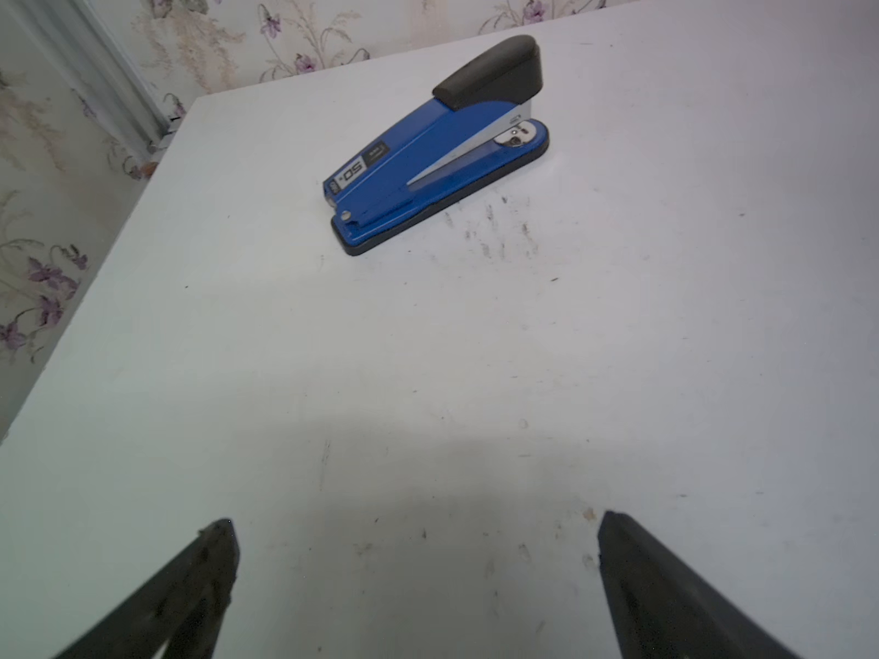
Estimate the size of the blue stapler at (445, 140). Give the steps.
Physical size ≈ 13.5 cm
Endpoints: (329, 204), (541, 88)
Apparent size = √((541 - 329)² + (204 - 88)²) = 242 px
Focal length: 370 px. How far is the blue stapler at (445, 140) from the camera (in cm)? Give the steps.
Distance = focal length · physical size / apparent size = 370 · 13.5 / 242 = 20.6 cm
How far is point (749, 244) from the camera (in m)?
0.183
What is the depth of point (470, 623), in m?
0.126
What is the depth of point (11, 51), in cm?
30.5
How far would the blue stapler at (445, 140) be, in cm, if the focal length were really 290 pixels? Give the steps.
Distance = focal length · physical size / apparent size = 290 · 13.5 / 242 = 16.2 cm
